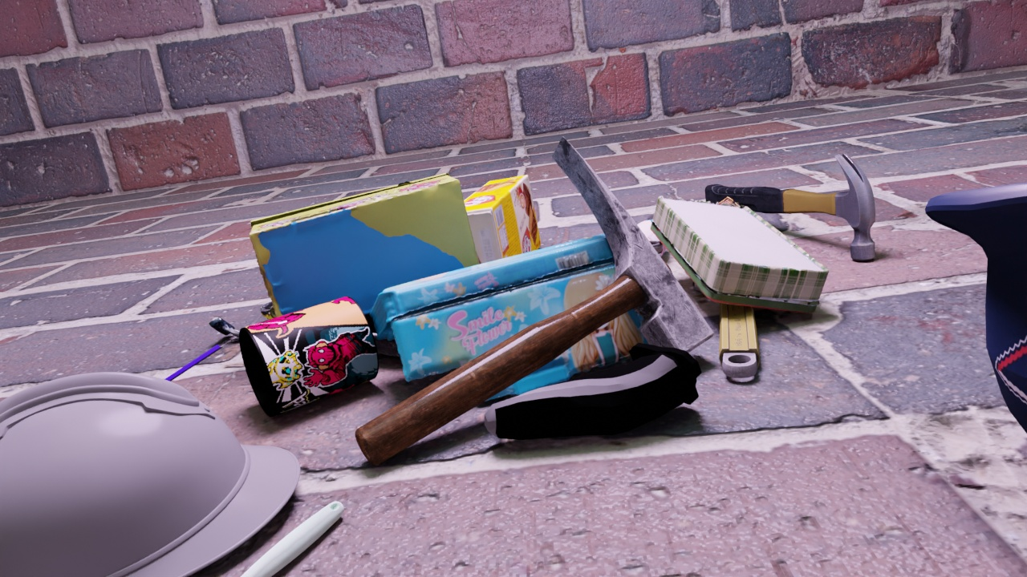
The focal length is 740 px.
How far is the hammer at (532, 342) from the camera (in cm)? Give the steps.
Edges: (358, 446), (643, 232)
Physical size parallel to the image plane: about 28.9 cm
Size in pixels = sqrt((643 - 358)^2 + (446 - 232)^2) = 356 px
Distance = focal length * physical size / size in pixels = 740 * 28.9 / 356 = 60.1 cm
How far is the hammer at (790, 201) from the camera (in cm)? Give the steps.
Edges: (705, 187), (875, 257)
Physical size parallel to the image plane: about 24.1 cm
Size in pixels = sqrt((875 - 705)^2 + (257 - 187)^2) = 184 px
Distance = focal length * physical size / size in pixels = 740 * 24.1 / 184 = 96.9 cm
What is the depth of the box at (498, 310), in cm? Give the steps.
Edges: (377, 338), (614, 278)
Physical size parallel to the image plane: about 22.3 cm
Size in pixels = sqrt((614 - 377)^2 + (338 - 278)^2) = 244 px
Distance = focal length * physical size / size in pixels = 740 * 22.3 / 244 = 67.6 cm
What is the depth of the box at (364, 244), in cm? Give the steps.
Edges: (262, 277), (470, 225)
Physical size parallel to the image plane: about 22.6 cm
Size in pixels = sqrt((470 - 262)^2 + (277 - 225)^2) = 214 px
Distance = focal length * physical size / size in pixels = 740 * 22.6 / 214 = 78.1 cm
